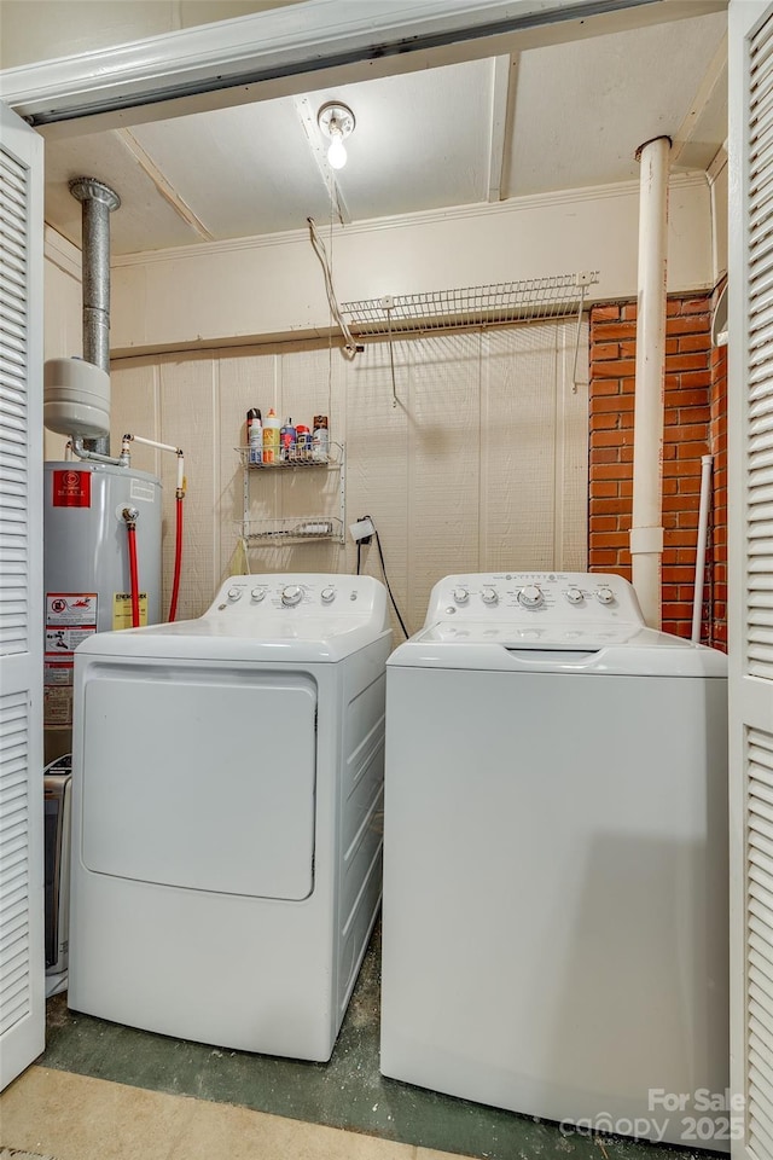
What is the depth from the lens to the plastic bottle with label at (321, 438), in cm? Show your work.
Opposite edges: (320, 415), (320, 462)
Real size parallel to the image plane ≈ 19.8 cm
Apparent size = 462 − 415 = 47 px
Focal length ≈ 510 px
Depth = focal length × real size / apparent size = 510 × 19.8 / 47 = 214.9 cm
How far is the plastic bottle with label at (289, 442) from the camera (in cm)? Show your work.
Opposite edges: (289, 418), (289, 462)
Real size parallel to the image plane ≈ 18.6 cm
Apparent size = 462 − 418 = 44 px
Depth = focal length × real size / apparent size = 510 × 18.6 / 44 = 215.6 cm
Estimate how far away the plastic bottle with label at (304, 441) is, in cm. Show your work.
Opposite edges: (303, 424), (304, 462)
Real size parallel to the image plane ≈ 16.0 cm
Apparent size = √((304 − 303)² + (462 − 424)²) = 38 px
Depth = focal length × real size / apparent size = 510 × 16.0 / 38 = 214.7 cm
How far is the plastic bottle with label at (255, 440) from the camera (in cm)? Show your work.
Opposite edges: (254, 408), (255, 464)
Real size parallel to the image plane ≈ 24.2 cm
Apparent size = √((255 − 254)² + (464 − 408)²) = 56 px
Depth = focal length × real size / apparent size = 510 × 24.2 / 56 = 220.4 cm
